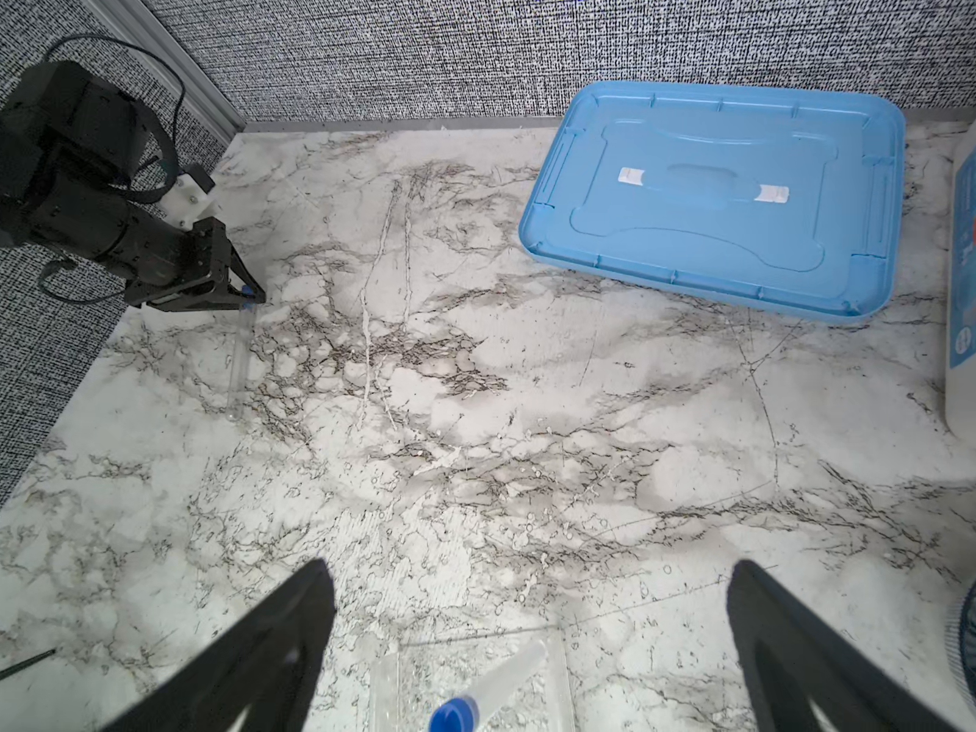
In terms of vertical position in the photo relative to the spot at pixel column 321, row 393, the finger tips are further down.
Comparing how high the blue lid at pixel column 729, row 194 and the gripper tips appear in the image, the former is higher.
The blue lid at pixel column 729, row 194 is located 421 millimetres from the end effector's fingertips.
